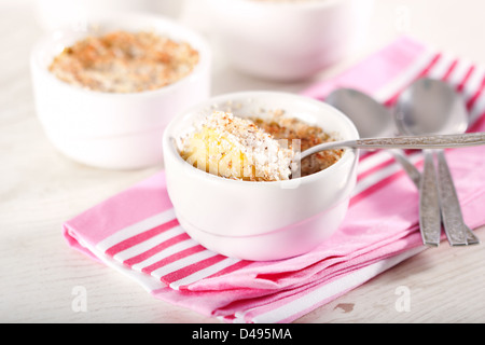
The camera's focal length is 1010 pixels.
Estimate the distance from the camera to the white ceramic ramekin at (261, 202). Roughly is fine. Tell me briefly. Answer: Estimated at 18 inches.
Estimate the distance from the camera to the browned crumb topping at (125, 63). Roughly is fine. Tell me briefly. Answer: Estimated at 23 inches.
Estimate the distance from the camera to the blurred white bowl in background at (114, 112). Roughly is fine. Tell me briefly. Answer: Estimated at 21 inches.
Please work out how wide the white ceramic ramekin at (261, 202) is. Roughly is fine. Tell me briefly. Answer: Something like 3 inches.
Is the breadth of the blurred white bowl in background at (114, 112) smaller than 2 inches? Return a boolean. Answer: false
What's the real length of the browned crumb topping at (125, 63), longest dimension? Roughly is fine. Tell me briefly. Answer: 3 inches end to end.
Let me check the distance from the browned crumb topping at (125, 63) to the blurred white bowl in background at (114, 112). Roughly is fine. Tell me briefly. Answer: Approximately 2 inches.
